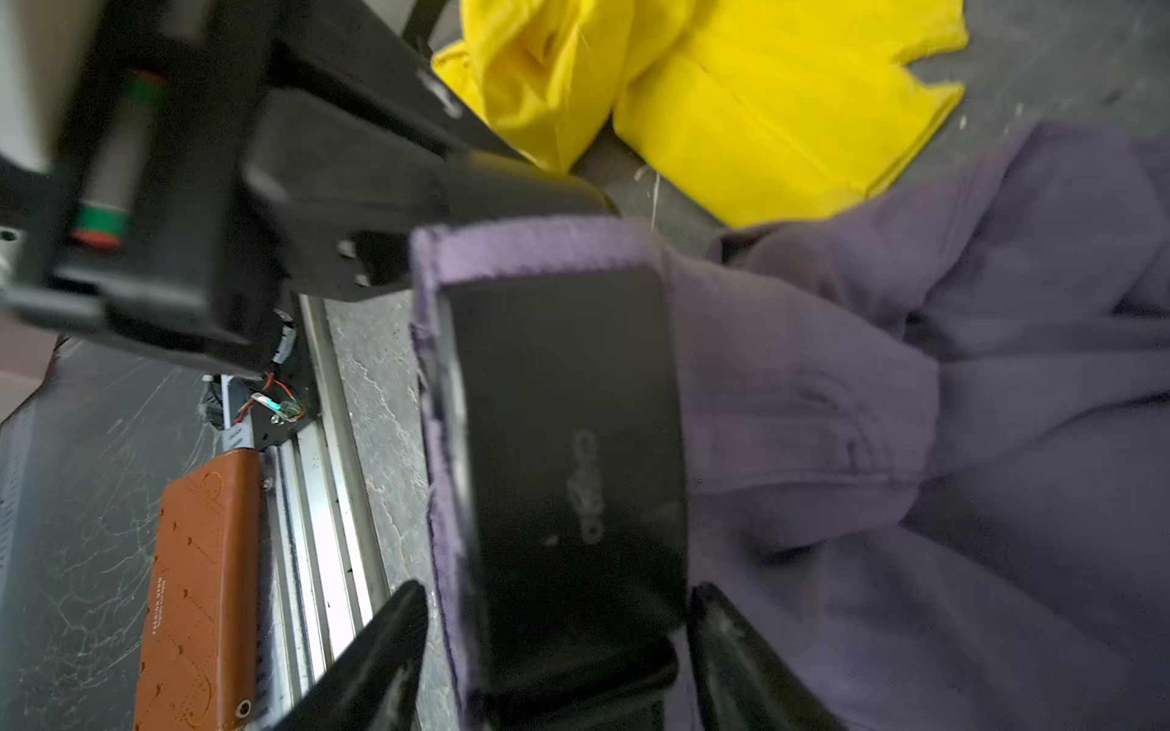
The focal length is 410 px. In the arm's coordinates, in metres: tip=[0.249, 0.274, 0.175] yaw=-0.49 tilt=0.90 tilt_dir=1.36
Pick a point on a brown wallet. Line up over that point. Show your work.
Brown wallet: pixel (197, 668)
Spot straight below the gripper: (657, 569)
Gap right in the image ≈ -0.327 m
Gap up in the image ≈ -0.065 m
Image right, in the arm's axes = (cos(yaw), sin(yaw)) = (cos(-0.49), sin(-0.49)) = (0.882, -0.471)
Image up, in the arm's axes = (-sin(yaw), cos(yaw)) = (0.471, 0.882)
Move = gap right × image right + gap up × image up = -0.327 × (0.882, -0.471) + (-0.065) × (0.471, 0.882) = (-0.319, 0.097) m
New position = tip + move = (0.249, 0.274) + (-0.319, 0.097) = (-0.070, 0.371) m
Length of the move = √((-0.319)² + 0.097²) = 0.333 m
Lined up already (within 0.02 m)? 0.333 ≥ 0.02, so no
